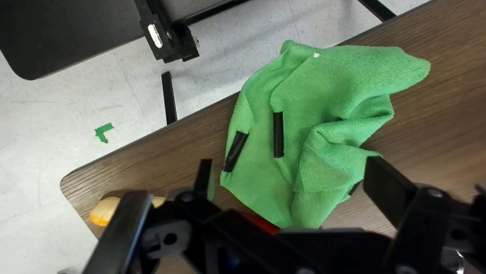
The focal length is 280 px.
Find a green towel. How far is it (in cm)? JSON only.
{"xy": [329, 86], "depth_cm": 26.2}
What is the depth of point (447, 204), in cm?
9.7
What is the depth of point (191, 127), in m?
0.309
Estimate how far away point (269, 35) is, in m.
0.941
